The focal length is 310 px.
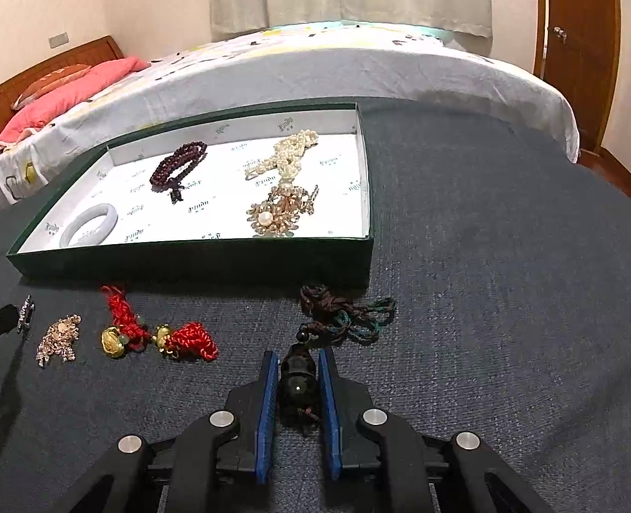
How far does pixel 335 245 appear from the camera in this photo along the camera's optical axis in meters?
0.14

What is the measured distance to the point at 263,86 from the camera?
46.2 cm

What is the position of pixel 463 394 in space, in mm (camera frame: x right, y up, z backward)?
(68, -60, -115)

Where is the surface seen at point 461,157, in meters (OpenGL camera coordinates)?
(0.149, 0.104, -0.273)

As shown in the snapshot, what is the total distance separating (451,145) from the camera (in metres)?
0.30

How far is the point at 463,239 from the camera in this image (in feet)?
0.61

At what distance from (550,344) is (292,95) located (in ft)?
1.62

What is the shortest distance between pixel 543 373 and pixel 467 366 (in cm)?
4.6

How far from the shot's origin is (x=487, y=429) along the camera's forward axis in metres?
0.10

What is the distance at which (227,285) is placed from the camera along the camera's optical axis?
170 mm

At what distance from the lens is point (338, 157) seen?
26.6 centimetres

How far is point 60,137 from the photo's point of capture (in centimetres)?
55.0

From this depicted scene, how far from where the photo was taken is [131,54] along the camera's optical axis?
155.6 centimetres

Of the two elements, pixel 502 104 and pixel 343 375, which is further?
pixel 502 104

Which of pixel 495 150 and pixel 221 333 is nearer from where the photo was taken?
pixel 221 333

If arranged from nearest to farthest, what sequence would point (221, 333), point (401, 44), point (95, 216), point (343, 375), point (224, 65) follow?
point (343, 375), point (221, 333), point (95, 216), point (224, 65), point (401, 44)

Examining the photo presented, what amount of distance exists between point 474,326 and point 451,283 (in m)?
0.03

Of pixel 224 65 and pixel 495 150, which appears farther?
pixel 224 65

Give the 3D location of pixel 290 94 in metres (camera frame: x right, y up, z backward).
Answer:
(-0.038, 0.276, -0.462)

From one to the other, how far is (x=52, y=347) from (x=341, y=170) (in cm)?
26.2

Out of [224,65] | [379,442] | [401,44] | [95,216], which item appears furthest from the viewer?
[401,44]

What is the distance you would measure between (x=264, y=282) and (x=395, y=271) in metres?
0.07

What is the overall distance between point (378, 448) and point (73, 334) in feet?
0.64
